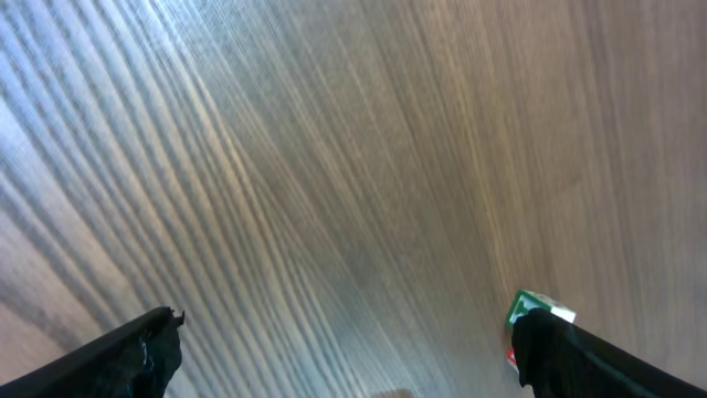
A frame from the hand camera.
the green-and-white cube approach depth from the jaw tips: 13.9 cm
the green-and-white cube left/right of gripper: right
